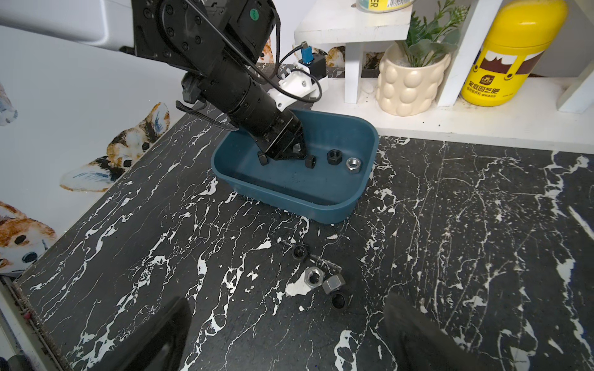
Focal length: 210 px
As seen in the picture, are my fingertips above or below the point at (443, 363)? In the picture, the fingertips are above the point at (443, 363).
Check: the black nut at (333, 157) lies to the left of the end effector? nope
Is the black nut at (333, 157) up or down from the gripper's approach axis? The gripper should go down.
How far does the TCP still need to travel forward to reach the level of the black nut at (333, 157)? 0.29 m more.
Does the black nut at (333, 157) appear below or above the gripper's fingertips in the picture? The black nut at (333, 157) appears above the gripper's fingertips in the picture.
